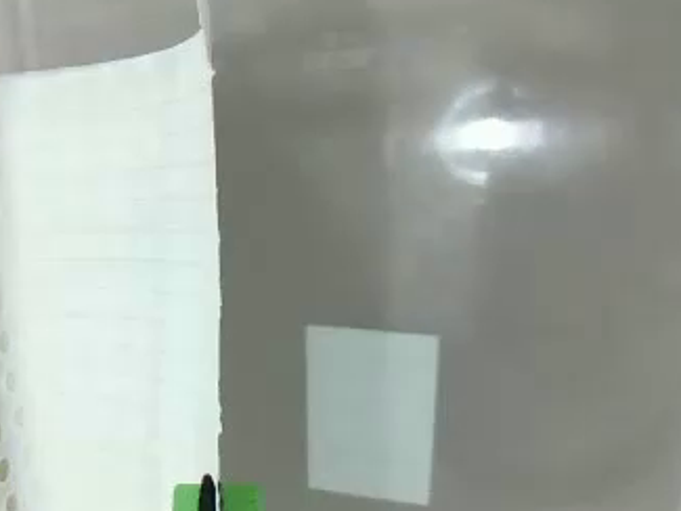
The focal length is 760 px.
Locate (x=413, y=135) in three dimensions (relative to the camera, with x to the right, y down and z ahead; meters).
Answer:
(0.018, -0.029, 0.179)

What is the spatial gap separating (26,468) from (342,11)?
0.156m

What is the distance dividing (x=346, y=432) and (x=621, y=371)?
0.248 feet

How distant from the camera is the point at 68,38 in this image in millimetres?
198

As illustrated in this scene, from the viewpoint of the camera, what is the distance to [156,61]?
0.620 ft

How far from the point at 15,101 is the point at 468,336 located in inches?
5.40

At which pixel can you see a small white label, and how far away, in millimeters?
(374,411), 200 millimeters

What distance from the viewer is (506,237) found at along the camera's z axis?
0.591 feet

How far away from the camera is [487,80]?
0.564 ft

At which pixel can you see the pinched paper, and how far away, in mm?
(112, 348), 202 mm

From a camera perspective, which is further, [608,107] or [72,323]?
[72,323]

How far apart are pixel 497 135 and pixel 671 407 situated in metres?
0.081

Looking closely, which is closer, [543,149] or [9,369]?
[543,149]

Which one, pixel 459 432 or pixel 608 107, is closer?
pixel 608 107

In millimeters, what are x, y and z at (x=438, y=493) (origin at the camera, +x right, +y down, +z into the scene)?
(28, 64, 201)

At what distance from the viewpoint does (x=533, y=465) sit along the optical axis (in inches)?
7.57

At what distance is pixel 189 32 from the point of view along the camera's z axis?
0.187 m

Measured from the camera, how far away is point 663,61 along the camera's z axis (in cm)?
16.0

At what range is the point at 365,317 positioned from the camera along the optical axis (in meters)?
0.195
